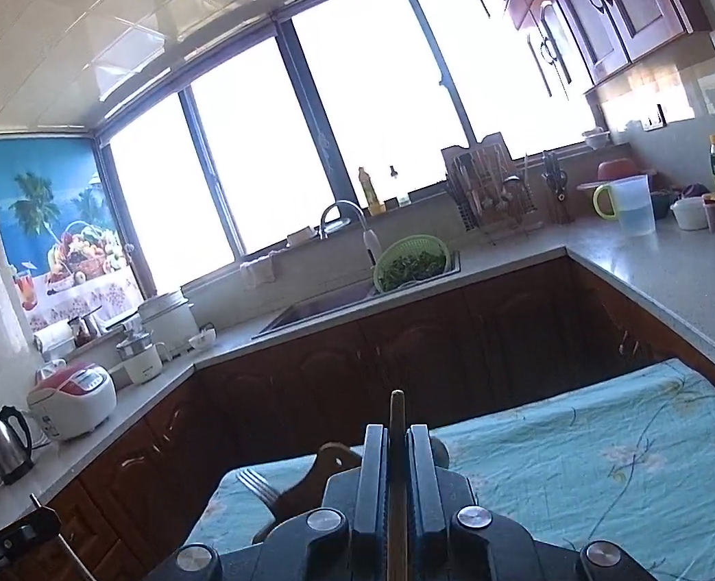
(1) Is the distance from the camera to pixel column 394, row 57 smaller than the distance from the camera to pixel column 469, row 171? Answer yes or no.
Solution: No.
(2) please estimate depth for pixel column 399, row 202
Use m. Round it. Just the number.
Solution: 1.9
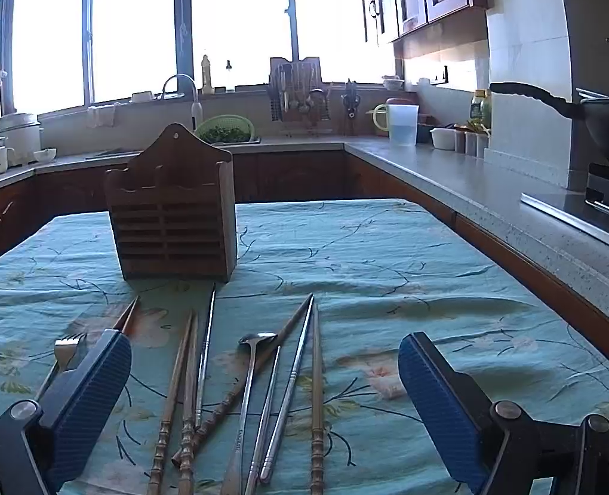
(3) Is the distance from the camera to pixel column 475, row 91 smaller than the distance from the camera to pixel column 346, row 207? Answer yes or no.
Solution: No.
(4) please estimate depth for pixel column 539, row 171
Use m. Round it. Just the number.
Solution: 0.7
